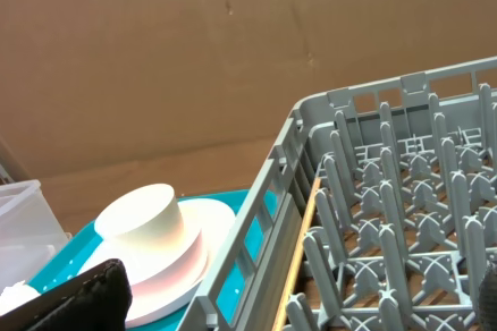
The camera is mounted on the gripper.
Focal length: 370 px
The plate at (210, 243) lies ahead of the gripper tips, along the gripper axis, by 23.9 centimeters.
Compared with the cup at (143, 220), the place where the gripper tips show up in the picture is lower.
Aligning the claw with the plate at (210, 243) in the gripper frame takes 10.0 centimeters to the left and 18.6 centimeters down.
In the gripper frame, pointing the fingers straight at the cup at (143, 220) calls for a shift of 14.6 centimeters to the left and 12.9 centimeters down.
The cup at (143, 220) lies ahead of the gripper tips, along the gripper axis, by 20.0 centimeters.
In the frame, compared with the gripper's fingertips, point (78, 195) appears higher.
